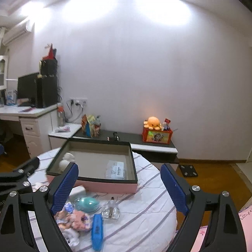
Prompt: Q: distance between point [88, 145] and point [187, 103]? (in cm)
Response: 133.8cm

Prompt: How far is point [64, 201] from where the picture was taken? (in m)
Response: 0.069m

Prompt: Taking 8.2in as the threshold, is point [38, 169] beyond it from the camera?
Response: yep

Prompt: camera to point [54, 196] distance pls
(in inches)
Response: 2.3in

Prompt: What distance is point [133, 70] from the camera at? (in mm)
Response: 1270mm

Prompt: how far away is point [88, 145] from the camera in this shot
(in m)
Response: 0.501m

